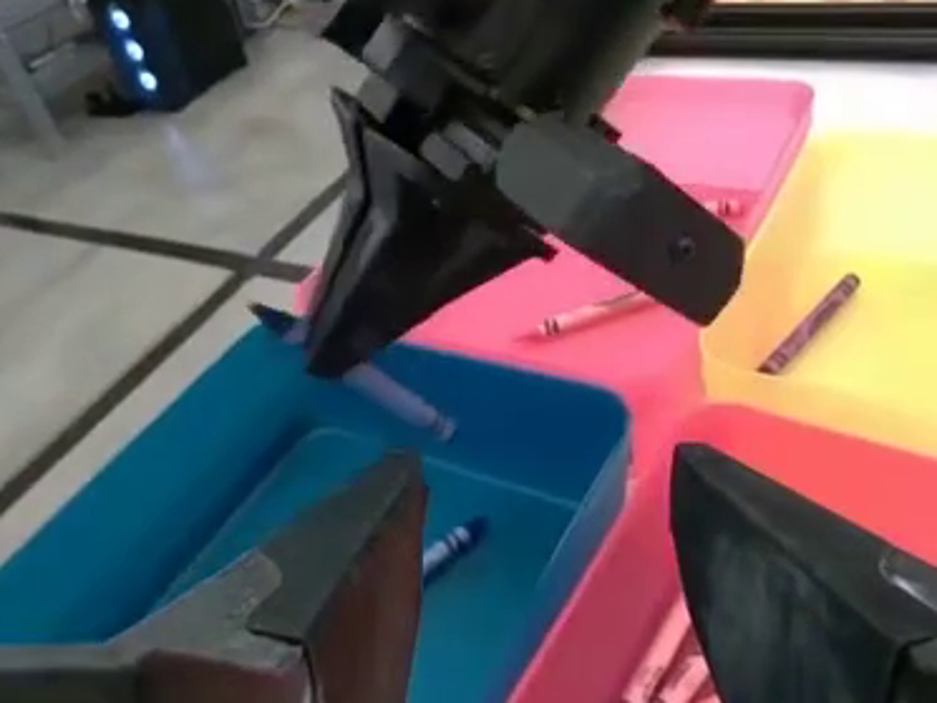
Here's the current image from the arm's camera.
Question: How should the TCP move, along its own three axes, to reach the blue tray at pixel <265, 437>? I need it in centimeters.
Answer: 11.3 left, 12.5 down, 26.7 forward

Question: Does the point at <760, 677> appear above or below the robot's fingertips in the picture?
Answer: Below.

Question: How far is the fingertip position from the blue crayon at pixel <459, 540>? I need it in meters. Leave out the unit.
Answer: 0.250

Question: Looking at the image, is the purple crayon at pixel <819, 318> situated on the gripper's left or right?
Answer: right

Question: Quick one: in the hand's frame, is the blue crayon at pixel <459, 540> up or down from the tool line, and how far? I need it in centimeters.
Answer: 14.3 down

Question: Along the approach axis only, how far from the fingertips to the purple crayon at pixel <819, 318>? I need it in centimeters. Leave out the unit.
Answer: 28.4

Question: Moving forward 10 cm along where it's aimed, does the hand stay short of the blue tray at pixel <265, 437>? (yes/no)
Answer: Yes.

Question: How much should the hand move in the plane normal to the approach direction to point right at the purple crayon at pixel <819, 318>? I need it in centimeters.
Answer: 16.0 right, 6.9 down

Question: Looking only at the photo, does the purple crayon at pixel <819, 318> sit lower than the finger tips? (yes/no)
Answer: No.

